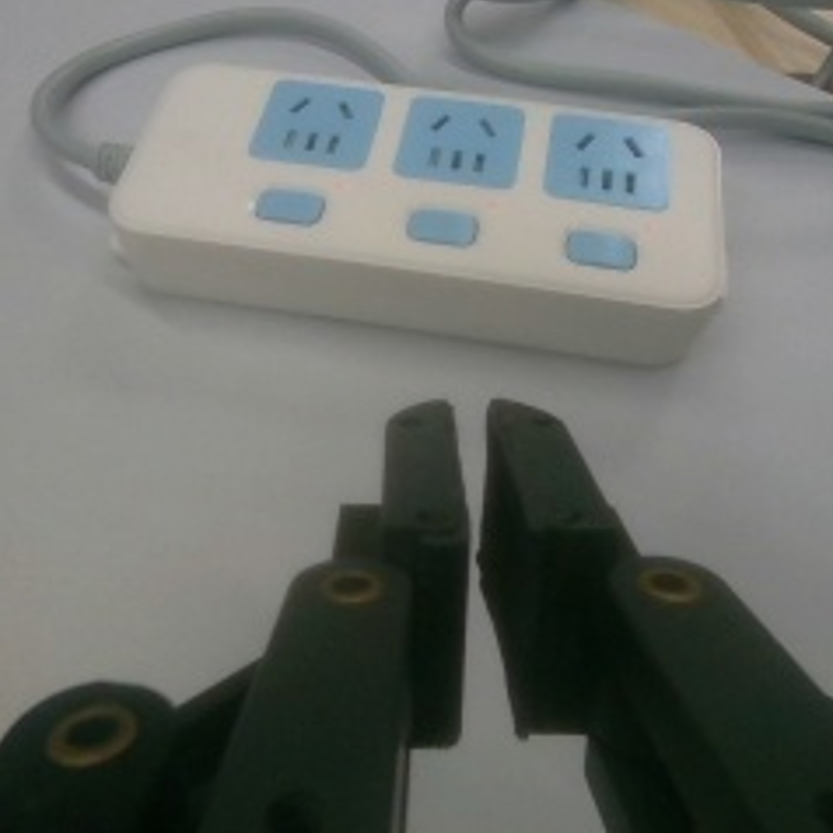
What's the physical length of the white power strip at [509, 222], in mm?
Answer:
Roughly 163 mm
